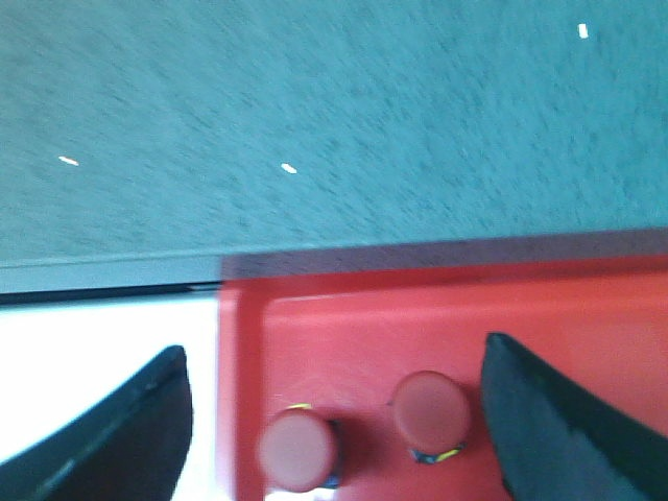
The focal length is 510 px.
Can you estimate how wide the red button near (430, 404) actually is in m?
0.036 m
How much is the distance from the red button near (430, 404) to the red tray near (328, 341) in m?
0.106 m
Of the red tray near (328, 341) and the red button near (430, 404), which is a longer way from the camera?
The red tray
